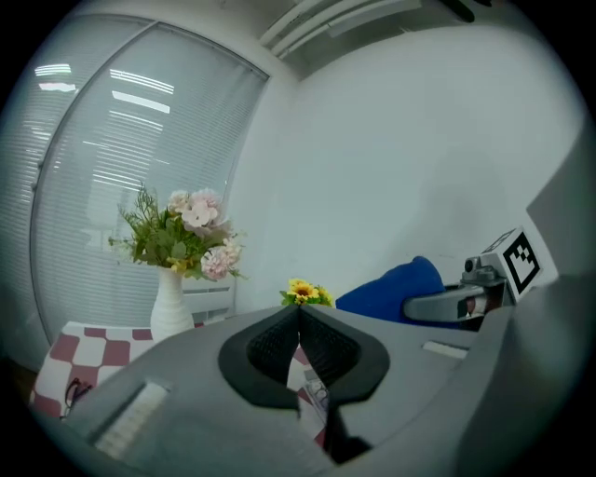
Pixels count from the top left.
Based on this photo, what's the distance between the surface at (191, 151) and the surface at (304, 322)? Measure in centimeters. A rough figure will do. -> 87 cm.
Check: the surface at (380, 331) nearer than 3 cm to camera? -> No.
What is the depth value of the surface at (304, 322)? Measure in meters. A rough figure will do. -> 0.09 m.
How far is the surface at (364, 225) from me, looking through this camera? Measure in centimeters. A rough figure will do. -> 46 cm.
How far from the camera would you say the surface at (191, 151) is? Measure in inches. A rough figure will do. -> 22 in.
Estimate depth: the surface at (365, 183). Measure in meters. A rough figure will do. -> 0.48 m.
